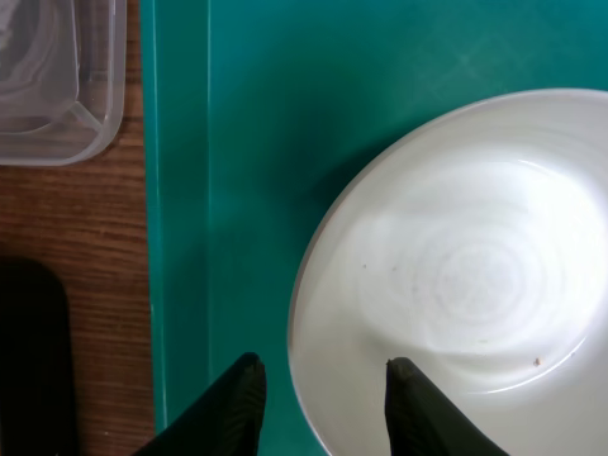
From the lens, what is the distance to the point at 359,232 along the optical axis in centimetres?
13.4

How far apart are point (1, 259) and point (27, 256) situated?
11mm

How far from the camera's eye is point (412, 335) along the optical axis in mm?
143

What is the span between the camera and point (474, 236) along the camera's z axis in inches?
5.21

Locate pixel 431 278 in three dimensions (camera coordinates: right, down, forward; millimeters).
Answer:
(44, 17, 139)

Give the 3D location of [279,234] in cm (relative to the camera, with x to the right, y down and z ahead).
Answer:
(-0.9, 0.3, 14.8)

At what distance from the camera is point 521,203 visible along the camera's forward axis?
0.127m

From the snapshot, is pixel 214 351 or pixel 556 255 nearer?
pixel 556 255

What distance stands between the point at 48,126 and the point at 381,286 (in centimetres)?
12.2

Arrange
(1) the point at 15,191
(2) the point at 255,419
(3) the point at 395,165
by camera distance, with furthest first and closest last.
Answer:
(1) the point at 15,191 → (3) the point at 395,165 → (2) the point at 255,419

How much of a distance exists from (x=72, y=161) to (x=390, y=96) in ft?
0.357

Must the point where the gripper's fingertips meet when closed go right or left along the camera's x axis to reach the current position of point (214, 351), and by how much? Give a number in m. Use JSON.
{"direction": "left", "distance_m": 0.039}

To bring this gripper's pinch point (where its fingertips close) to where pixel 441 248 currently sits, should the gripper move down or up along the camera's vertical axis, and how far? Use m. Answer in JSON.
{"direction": "up", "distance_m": 0.027}

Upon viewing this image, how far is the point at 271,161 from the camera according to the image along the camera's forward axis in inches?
5.62

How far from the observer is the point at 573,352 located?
0.134 metres

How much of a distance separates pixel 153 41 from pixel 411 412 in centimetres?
12.3

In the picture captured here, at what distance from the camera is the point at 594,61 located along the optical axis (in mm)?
124

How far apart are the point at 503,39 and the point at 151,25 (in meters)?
0.109

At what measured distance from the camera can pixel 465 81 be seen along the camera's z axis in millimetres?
130

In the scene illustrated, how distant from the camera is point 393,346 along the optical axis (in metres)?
0.143

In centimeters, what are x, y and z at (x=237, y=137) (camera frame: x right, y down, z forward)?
(-2.3, -3.1, 14.3)

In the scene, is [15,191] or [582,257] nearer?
[582,257]

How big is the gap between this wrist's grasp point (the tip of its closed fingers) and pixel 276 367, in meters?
0.069

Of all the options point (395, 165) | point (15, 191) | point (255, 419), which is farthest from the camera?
point (15, 191)

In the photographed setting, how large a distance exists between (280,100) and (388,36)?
0.040 metres

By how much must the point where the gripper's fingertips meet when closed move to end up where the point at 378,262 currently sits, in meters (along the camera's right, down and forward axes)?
(0.021, -0.022, 0.042)
